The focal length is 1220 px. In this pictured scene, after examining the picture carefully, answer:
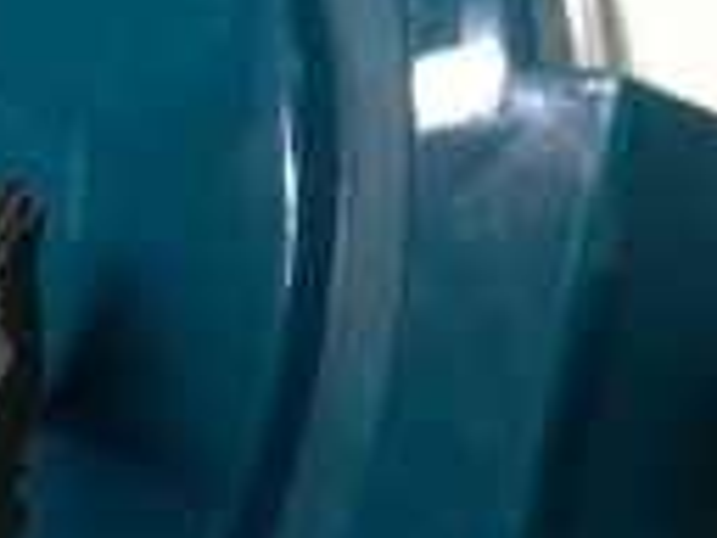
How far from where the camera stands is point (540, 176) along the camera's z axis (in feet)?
0.209

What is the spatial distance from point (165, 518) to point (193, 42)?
36 mm

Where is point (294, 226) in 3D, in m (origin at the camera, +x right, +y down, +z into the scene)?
(-0.004, -0.003, 0.078)

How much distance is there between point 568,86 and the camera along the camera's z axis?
63 millimetres

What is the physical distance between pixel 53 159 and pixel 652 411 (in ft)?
0.229

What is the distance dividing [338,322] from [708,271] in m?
0.023

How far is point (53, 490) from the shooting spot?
10.1 centimetres

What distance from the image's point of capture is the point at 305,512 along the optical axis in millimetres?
77

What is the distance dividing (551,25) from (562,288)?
0.052 ft

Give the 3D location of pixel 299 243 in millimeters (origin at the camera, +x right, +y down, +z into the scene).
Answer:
(-4, -2, 78)

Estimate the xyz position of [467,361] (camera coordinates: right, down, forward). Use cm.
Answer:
(0.6, 0.5, 6.6)

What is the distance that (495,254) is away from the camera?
0.065 meters

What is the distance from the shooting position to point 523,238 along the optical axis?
64 mm

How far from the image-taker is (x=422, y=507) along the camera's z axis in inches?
2.60

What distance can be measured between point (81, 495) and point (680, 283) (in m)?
0.053

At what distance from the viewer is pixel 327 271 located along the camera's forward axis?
0.257 ft

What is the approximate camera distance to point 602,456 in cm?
6.4
